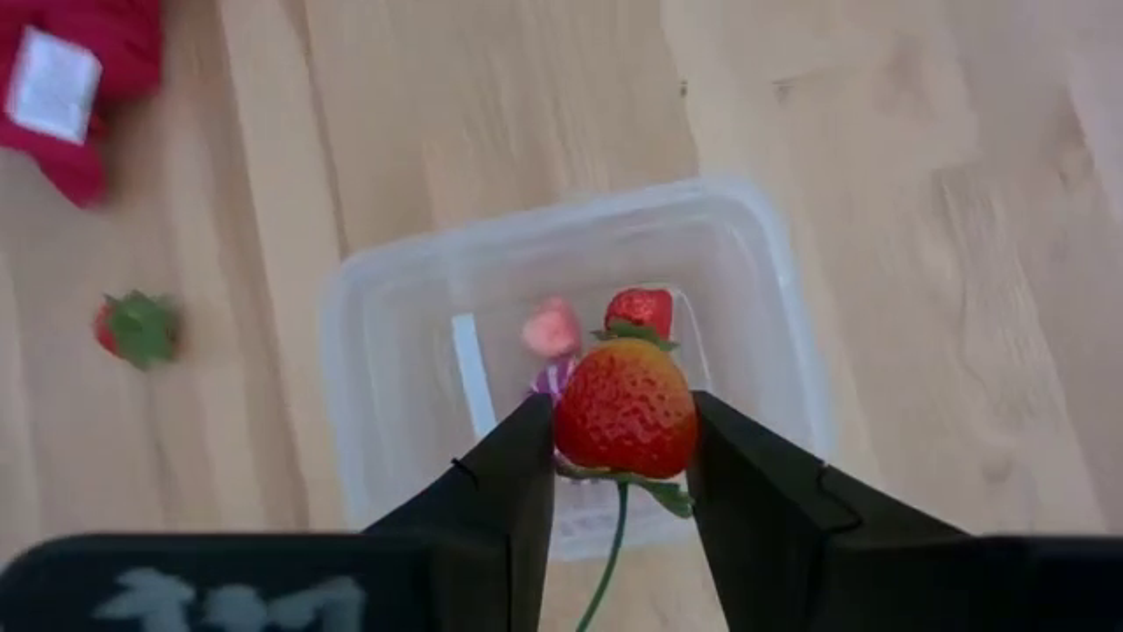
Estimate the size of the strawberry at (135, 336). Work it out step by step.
Physical size: about 3.7 cm
Endpoints: (135, 292), (135, 366)
Apparent size = 366 - 292 = 74 px
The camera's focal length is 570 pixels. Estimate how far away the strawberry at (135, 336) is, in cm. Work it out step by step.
Depth = focal length * physical size / apparent size = 570 * 3.7 / 74 = 28.5 cm
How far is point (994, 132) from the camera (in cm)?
28.3
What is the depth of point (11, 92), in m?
0.265
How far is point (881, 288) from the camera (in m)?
0.280
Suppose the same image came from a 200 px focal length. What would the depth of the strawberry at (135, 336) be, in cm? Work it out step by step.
Depth = focal length * physical size / apparent size = 200 * 3.7 / 74 = 10.0 cm
